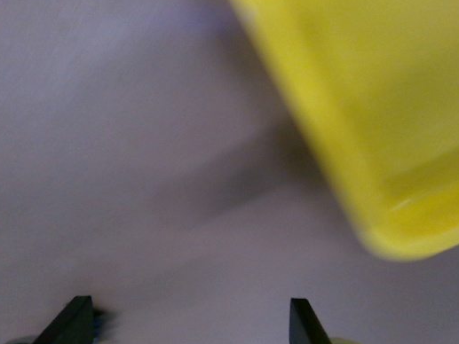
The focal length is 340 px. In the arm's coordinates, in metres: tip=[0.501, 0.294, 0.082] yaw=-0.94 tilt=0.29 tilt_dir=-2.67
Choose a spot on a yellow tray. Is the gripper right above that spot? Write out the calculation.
Yellow tray: pixel (382, 57)
Going straight down, the gripper lands at: (207, 216)
Gap right in the picture ≈ 0.103 m
Gap up in the picture ≈ 0.108 m
Picture right, in the arm's axes = (cos(yaw), sin(yaw)) = (cos(-0.94), sin(-0.94)) = (0.590, -0.808)
Picture up, in the arm's axes = (-sin(yaw), cos(yaw)) = (0.808, 0.590)
Move = gap right · picture right + gap up · picture up = 0.103 · (0.590, -0.808) + 0.108 · (0.808, 0.590) = (0.148, -0.020) m
Goal = tip + move = (0.501, 0.294) + (0.148, -0.020) = (0.649, 0.274) m
Distance to move = √(0.148² + (-0.020)²) = 0.149 m
Lined up (within 0.02 m)? 0.149 ≥ 0.02, so no
